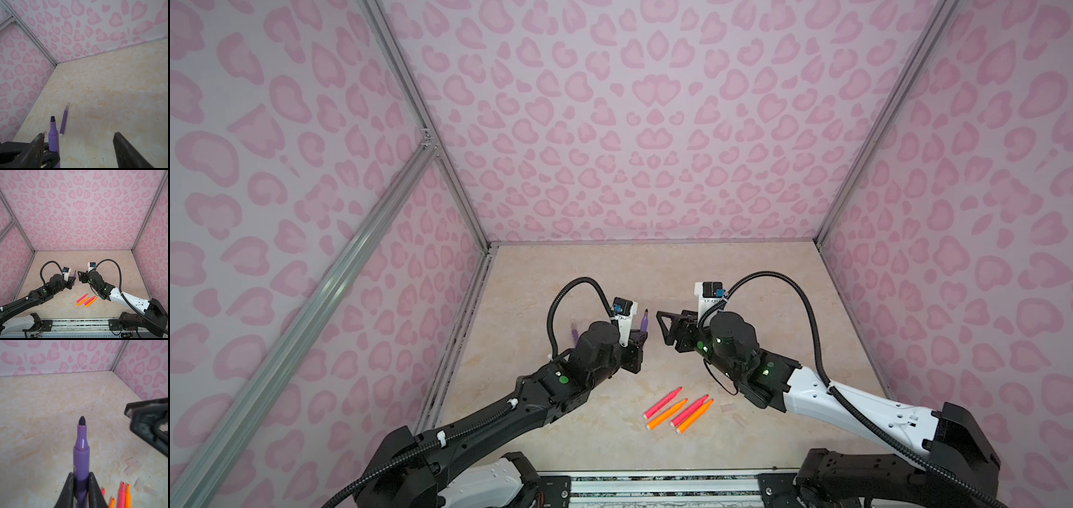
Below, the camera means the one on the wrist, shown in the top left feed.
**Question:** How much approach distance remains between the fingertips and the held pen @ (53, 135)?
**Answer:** Along the tool axis, the held pen @ (53, 135) sits beyond the tool tip by 2.6 centimeters.

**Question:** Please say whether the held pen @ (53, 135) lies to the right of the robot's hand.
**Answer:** no

